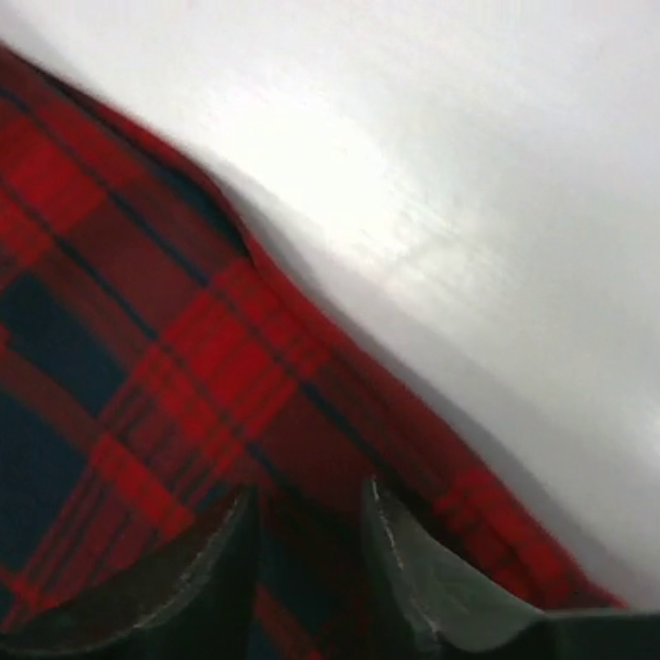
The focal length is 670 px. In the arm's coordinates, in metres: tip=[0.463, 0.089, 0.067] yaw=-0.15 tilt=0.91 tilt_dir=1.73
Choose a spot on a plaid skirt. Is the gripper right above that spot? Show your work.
Plaid skirt: at (44, 338)
Going straight down, the gripper lands at: (350, 486)
Gap right in the image ≈ -0.094 m
Gap up in the image ≈ 0.041 m
Image right, in the arm's axes = (cos(yaw), sin(yaw)) = (cos(-0.15), sin(-0.15)) = (0.989, -0.149)
Image up, in the arm's axes = (-sin(yaw), cos(yaw)) = (0.149, 0.989)
Move = gap right * image right + gap up * image up = -0.094 * (0.989, -0.149) + 0.041 * (0.149, 0.989) = (-0.087, 0.055) m
Target = tip + move = (0.463, 0.089) + (-0.087, 0.055) = (0.376, 0.144) m
Length of the move = sqrt((-0.087)^2 + 0.055^2) = 0.103 m
Lined up (within 0.02 m)? 0.103 >= 0.02, so no
